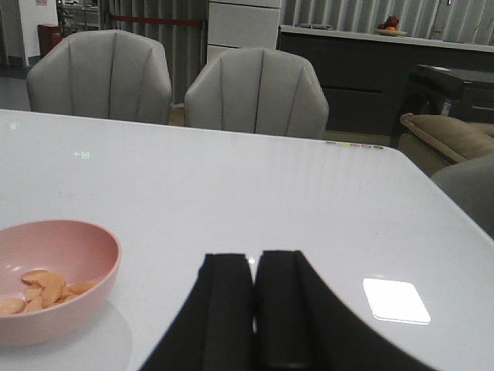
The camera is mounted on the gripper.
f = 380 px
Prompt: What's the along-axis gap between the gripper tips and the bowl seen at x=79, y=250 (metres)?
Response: 0.23 metres

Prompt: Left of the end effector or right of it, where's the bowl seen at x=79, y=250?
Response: left

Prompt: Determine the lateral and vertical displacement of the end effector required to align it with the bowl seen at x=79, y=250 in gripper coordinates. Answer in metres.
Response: 0.17 metres to the left, 0.13 metres down

